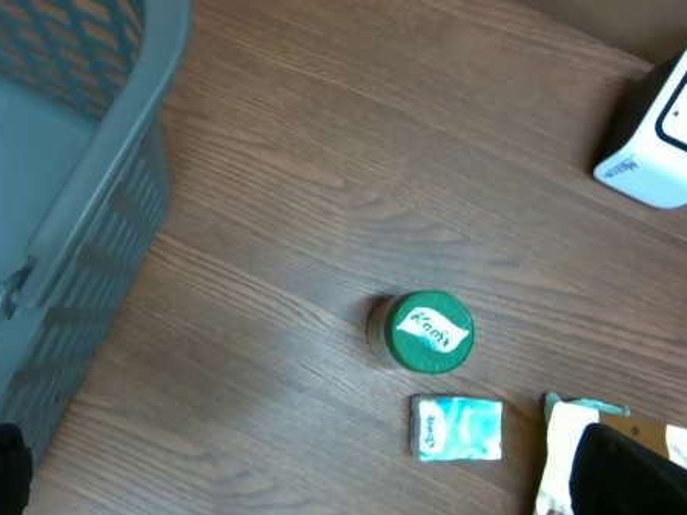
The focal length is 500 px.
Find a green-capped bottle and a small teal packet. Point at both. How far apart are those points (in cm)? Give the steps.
Green-capped bottle: at (421, 331), depth ≈ 38.6 cm
Small teal packet: at (455, 423), depth ≈ 43.5 cm
Gap in the image plane ≈ 9.7 cm
Depth gap = 43.5 - 38.6 = 4.9 cm
Total distance = sqrt(gap in the image plane^2 + depth gap^2) = sqrt(9.7^2 + 4.9^2) = 10.9 cm
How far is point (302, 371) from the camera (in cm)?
46.4
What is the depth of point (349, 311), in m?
0.471
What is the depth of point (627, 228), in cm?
49.1
